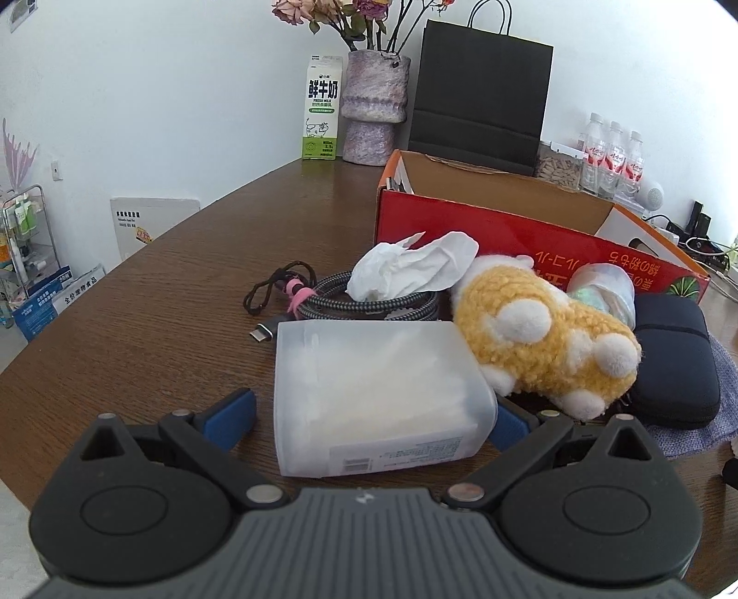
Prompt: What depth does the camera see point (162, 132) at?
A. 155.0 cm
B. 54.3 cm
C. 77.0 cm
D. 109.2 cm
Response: C

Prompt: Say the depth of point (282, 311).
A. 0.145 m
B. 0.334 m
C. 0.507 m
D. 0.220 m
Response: D

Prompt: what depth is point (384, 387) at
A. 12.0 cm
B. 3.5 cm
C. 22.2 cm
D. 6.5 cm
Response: A

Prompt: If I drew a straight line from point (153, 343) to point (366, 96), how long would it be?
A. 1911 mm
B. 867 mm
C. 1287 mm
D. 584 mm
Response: D

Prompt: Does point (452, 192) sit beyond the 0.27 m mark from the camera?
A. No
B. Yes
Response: B

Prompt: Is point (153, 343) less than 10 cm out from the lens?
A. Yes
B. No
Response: B

